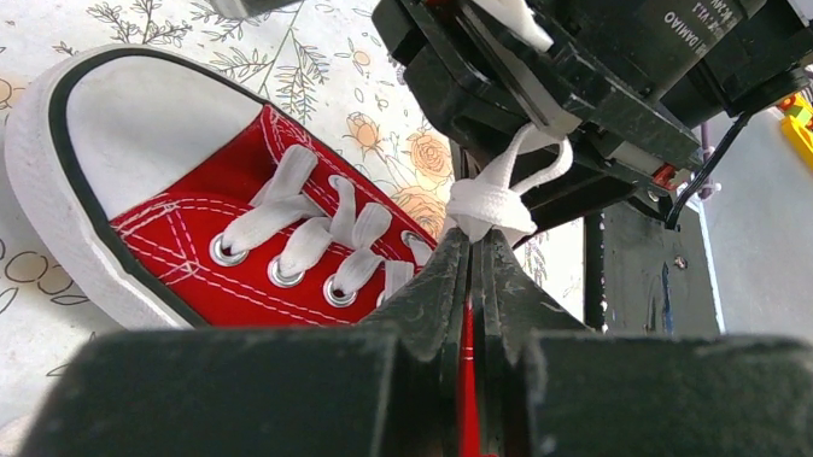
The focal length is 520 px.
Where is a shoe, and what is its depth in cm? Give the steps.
Pixel: (210, 223)
Edge pixels: (110, 314), (279, 111)
Apparent size = √((279 - 110)² + (314 - 111)²) = 264 px
True size ≈ 7.9 cm
Distance = focal length · true size / apparent size = 520 · 7.9 / 264 = 15.6 cm
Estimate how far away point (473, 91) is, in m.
0.117
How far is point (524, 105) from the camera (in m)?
0.115
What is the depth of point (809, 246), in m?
0.581
